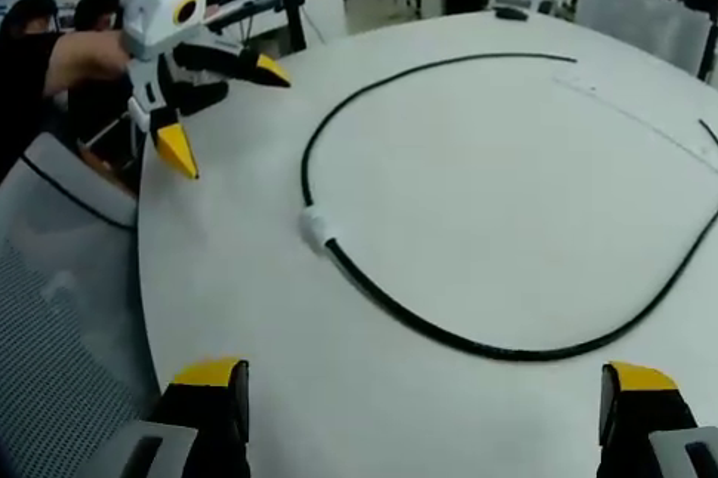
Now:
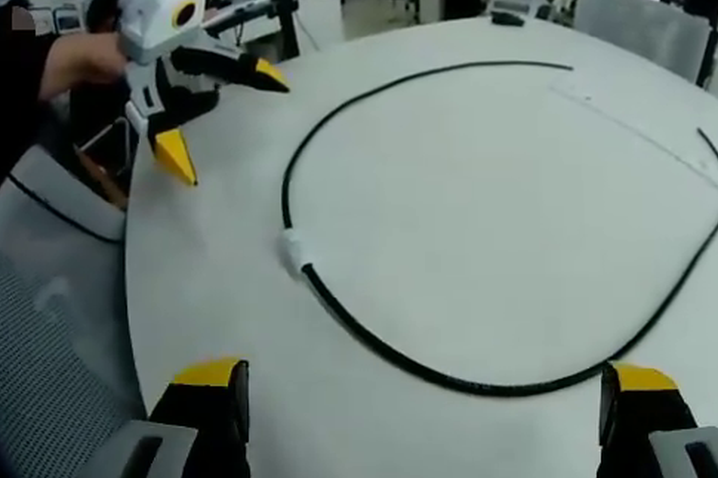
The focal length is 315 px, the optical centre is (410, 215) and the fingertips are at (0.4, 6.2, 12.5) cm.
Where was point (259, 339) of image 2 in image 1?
[271, 328]
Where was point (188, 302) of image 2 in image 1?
[198, 294]
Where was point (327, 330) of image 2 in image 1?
[344, 310]
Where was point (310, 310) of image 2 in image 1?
[333, 284]
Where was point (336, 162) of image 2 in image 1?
[350, 147]
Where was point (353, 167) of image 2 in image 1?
[366, 152]
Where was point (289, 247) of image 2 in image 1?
[311, 224]
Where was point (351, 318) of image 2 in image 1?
[376, 290]
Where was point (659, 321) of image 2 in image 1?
[659, 305]
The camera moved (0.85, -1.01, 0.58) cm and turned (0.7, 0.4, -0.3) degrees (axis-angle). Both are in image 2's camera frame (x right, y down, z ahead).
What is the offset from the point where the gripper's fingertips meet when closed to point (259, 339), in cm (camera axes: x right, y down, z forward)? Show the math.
In image 1: (271, 328)
Lens distortion: too large to triangulate
Depth by eye ≈ 16.8 cm
Right of the camera ≈ -9.4 cm
Down from the camera ≈ 7.7 cm
From the fingertips = (right, down, depth) - fingertips = (-9.4, 7.7, 16.8) - (0.4, 6.2, 12.5) = (-9.8, 1.5, 4.3) cm
Between the fingers? no
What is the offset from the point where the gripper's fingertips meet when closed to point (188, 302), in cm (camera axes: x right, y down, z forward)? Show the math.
In image 1: (198, 294)
Lens distortion: too large to triangulate
Depth by eye ≈ 18.4 cm
Right of the camera ≈ -16.5 cm
Down from the camera ≈ 6.5 cm
From the fingertips = (right, down, depth) - fingertips = (-16.5, 6.5, 18.4) - (0.4, 6.2, 12.5) = (-16.9, 0.3, 5.9) cm
Between the fingers? no
